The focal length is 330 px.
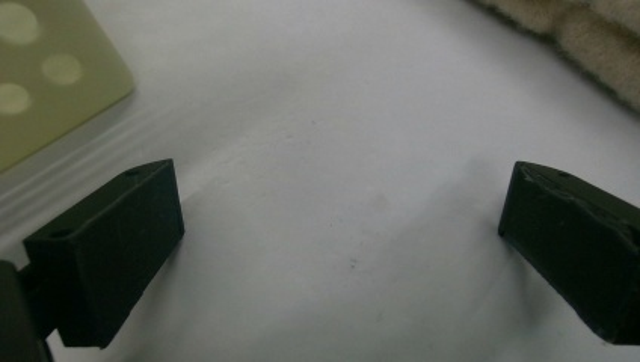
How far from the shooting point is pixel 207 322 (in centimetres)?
8.5

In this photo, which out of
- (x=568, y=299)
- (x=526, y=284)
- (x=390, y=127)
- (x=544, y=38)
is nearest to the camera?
(x=568, y=299)

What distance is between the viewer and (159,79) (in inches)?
4.60

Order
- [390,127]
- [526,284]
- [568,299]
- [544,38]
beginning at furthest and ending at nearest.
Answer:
[544,38], [390,127], [526,284], [568,299]

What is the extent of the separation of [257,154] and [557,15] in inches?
4.63

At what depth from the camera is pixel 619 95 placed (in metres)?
0.118

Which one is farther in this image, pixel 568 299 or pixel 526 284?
pixel 526 284

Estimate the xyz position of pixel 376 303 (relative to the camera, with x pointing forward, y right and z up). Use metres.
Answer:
(0.088, 0.016, -0.033)

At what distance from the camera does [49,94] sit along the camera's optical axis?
0.304 feet

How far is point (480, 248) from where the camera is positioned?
0.095 meters

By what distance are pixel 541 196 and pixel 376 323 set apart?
0.050m

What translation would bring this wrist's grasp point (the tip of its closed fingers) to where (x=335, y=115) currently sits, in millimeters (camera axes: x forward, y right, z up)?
(1, -5, 29)

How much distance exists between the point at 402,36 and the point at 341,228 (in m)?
0.084

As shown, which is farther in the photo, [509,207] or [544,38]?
[544,38]

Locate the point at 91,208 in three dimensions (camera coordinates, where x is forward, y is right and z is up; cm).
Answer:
(6.1, -4.3, -0.5)

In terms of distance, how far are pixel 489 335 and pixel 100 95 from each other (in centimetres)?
13.5

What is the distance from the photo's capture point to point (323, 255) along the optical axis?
0.304 ft

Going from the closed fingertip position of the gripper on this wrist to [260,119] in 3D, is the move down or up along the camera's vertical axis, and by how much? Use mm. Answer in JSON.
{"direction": "up", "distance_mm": 27}

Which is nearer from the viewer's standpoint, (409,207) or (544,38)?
(409,207)

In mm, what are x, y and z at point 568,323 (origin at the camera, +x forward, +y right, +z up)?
(87, 67, -39)

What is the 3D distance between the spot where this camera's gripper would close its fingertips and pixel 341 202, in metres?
0.014

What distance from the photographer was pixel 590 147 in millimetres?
112

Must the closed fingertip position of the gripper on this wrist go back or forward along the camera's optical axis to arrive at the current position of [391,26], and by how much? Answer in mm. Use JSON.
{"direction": "forward", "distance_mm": 20}

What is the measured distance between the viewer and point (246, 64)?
12.1 centimetres

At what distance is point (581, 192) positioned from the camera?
6.7 cm

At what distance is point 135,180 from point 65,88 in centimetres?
4.9

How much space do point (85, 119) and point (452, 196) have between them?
121 millimetres
